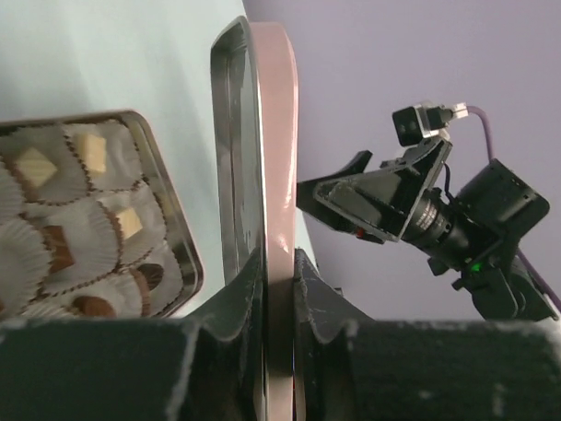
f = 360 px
Given the spot at pixel (10, 189) and the spot at pixel (85, 7), the farther one from the lens is the spot at pixel (85, 7).
Of the two, the spot at pixel (526, 153) and the spot at pixel (408, 112), the farther is the spot at pixel (526, 153).
Looking through the camera, the spot at pixel (323, 59) is about 70.7 centimetres away.
